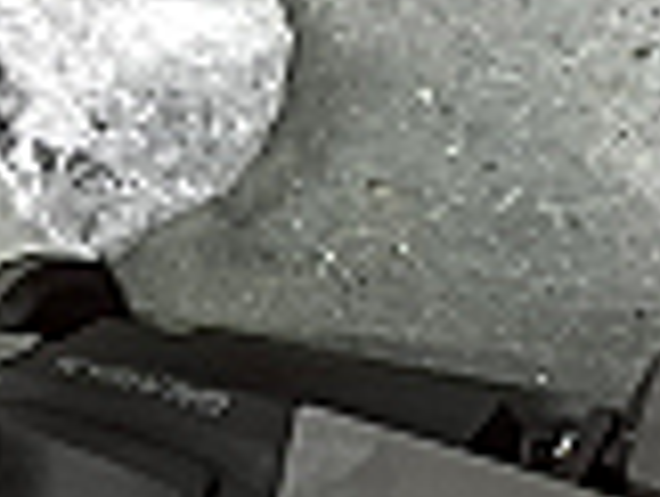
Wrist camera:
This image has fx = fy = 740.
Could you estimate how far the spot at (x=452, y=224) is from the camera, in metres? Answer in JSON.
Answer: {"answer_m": 0.456}
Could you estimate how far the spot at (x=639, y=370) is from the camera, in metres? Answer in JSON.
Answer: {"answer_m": 0.410}
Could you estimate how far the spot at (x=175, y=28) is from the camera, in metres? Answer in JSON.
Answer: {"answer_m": 0.416}
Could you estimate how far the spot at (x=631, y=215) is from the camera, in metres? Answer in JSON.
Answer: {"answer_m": 0.380}
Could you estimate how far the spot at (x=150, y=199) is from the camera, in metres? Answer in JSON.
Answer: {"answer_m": 0.441}
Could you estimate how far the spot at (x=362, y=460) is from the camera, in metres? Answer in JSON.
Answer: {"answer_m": 0.322}
